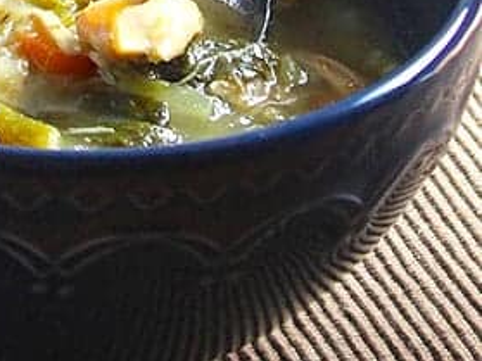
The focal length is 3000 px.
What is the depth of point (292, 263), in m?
0.490
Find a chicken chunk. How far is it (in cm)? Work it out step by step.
Position in the image: (137, 19)
Endpoints: (78, 14), (202, 23)
Apparent size = √((202 − 78)² + (23 − 14)²) = 124 px
Real size ≈ 2.2 cm
Depth = focal length × real size ÷ apparent size = 3000 × 2.2 ÷ 124 = 53.2 cm
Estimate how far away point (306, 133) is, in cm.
46.7
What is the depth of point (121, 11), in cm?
53.7
